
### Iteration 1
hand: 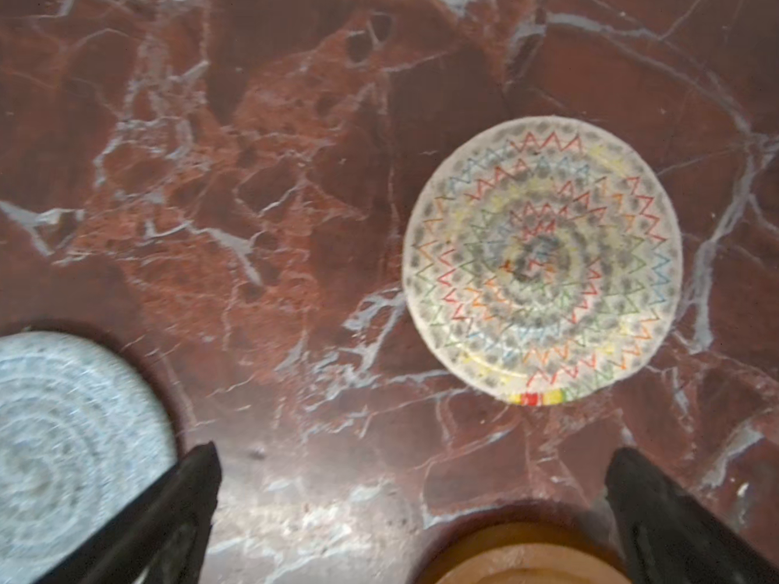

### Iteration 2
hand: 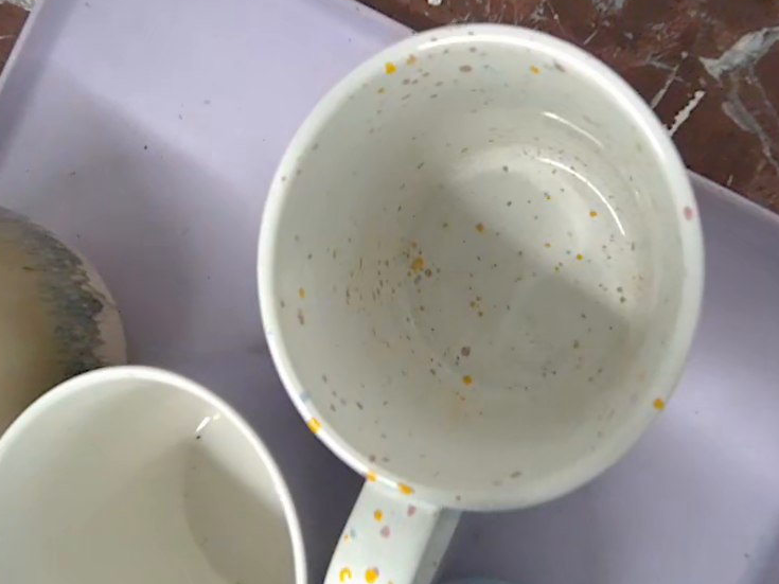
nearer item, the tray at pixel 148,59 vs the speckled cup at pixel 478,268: The speckled cup
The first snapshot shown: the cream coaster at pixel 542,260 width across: 0.108 m
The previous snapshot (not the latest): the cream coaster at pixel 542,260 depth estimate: 0.154 m
